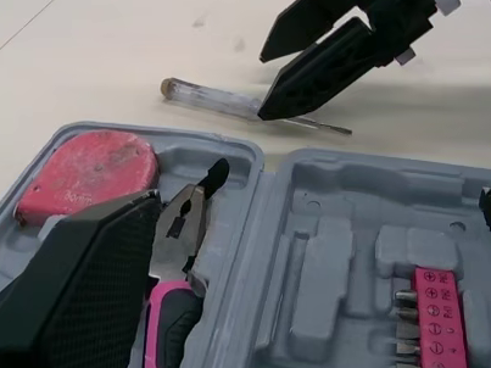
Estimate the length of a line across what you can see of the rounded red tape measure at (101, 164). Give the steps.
Real size ≈ 6.5 cm
Endpoints: (24, 191), (152, 148)
Apparent size = √((152 − 24)² + (191 − 148)²) = 135 px
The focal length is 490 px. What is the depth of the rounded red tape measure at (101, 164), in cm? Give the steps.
Depth = focal length × real size / apparent size = 490 × 6.5 / 135 = 23.6 cm
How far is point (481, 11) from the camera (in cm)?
38.4
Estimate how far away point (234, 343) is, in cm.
18.2
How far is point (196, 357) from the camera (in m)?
0.18
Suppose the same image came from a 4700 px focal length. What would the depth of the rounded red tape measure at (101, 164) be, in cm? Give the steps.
Depth = focal length × real size / apparent size = 4700 × 6.5 / 135 = 226.3 cm
